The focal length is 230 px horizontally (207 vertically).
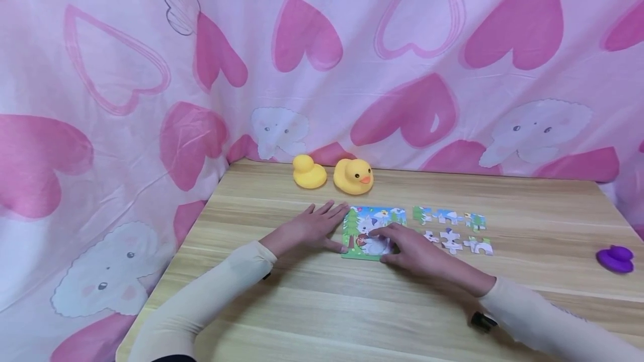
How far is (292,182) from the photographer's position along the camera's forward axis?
678mm

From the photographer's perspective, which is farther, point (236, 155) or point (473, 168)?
point (236, 155)

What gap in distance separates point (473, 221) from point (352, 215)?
0.280 m

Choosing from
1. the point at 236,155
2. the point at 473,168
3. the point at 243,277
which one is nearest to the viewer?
the point at 243,277

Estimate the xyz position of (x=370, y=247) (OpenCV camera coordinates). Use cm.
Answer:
(10.9, 16.5, 51.9)

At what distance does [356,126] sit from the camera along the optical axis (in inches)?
23.15

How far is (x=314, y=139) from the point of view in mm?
657

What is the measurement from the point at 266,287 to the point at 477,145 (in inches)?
24.13

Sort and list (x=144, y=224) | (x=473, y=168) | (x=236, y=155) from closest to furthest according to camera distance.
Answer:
1. (x=144, y=224)
2. (x=473, y=168)
3. (x=236, y=155)

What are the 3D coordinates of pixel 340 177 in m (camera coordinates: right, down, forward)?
(0.051, -0.008, 0.617)

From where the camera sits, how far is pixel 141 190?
1.479 ft

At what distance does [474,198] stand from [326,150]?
1.330 ft

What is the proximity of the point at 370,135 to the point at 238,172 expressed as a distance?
1.367 feet

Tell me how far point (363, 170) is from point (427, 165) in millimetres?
209

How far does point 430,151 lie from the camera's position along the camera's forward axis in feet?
2.021

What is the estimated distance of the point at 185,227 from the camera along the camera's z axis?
57.6 cm

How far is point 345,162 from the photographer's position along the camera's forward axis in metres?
0.607

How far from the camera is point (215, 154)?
0.657 metres

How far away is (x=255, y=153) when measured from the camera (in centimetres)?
72.2

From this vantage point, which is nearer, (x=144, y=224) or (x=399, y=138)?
(x=144, y=224)

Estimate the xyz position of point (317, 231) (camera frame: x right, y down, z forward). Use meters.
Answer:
(-0.007, 0.115, 0.475)

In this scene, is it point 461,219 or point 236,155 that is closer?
point 461,219

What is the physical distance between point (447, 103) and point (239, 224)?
0.589 metres
